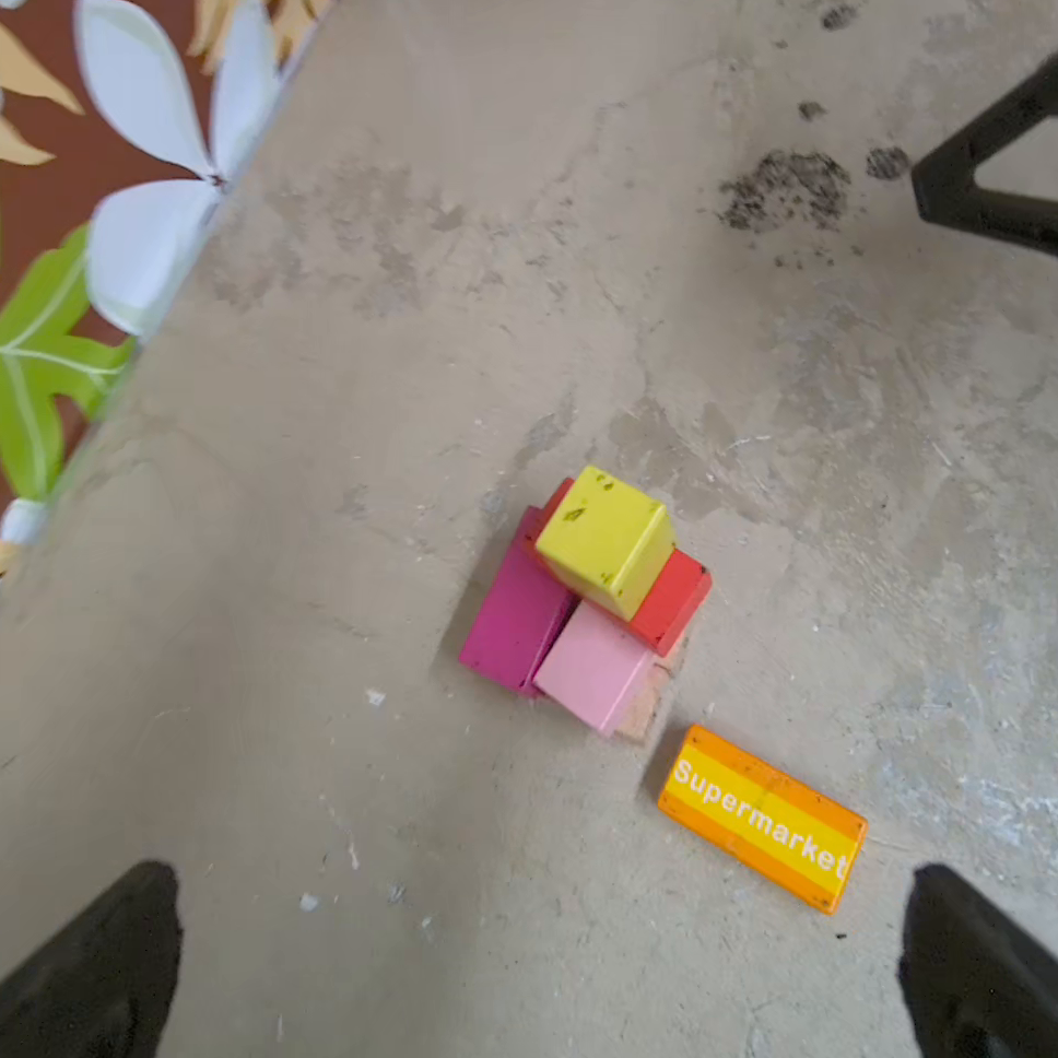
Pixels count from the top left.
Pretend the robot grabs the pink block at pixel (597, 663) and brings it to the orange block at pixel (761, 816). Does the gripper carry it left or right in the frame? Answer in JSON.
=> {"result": "right"}
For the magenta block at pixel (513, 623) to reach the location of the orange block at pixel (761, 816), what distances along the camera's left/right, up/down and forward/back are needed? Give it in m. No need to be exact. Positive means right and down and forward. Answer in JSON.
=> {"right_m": 0.08, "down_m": 0.05, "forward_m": -0.03}
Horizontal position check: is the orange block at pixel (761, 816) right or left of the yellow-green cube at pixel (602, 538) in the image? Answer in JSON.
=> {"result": "right"}
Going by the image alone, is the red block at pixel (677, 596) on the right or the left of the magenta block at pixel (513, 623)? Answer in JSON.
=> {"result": "right"}
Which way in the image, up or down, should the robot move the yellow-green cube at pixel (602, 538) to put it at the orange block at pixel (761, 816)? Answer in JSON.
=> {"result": "down"}
